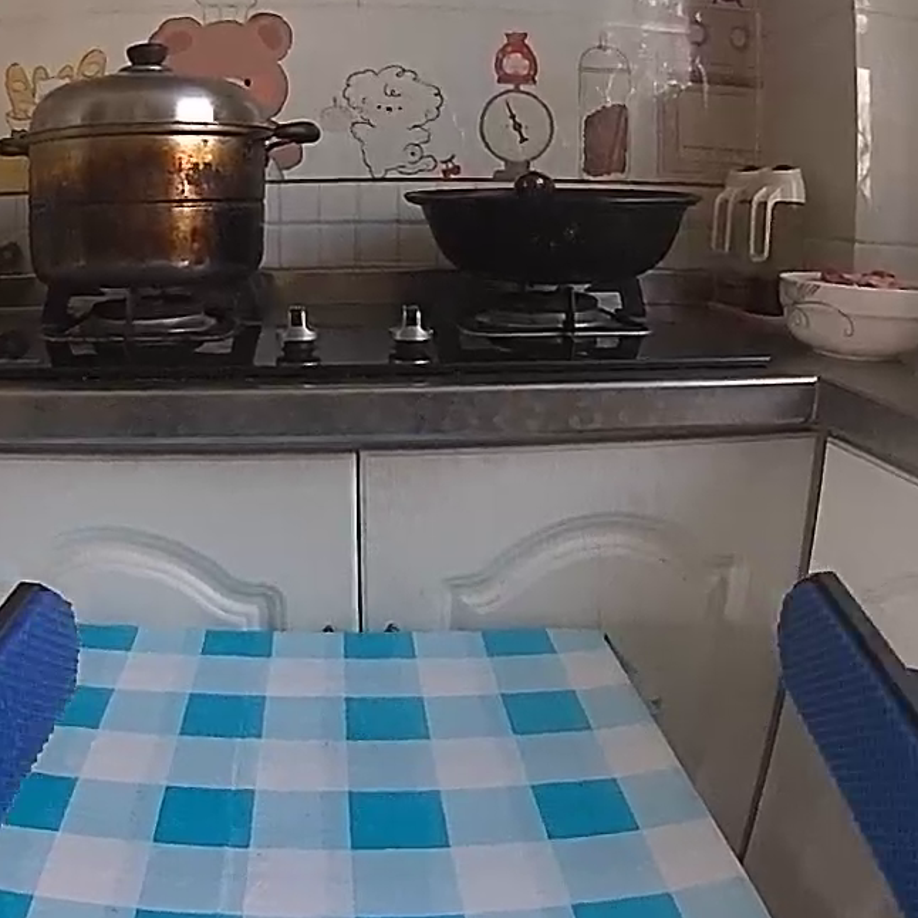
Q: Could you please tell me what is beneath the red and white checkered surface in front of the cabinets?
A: The checkered surface is actually blue and white, and what lies beneath it can't be seen.
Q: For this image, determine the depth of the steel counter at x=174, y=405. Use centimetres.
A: 62.6 centimeters
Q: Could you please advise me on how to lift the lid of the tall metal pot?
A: Please grip it by the knob on top and lift it slowly, as the pot may be hot.
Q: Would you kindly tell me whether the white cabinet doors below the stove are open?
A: No, they are closed.
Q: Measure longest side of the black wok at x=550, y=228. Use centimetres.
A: 25.4 centimeters
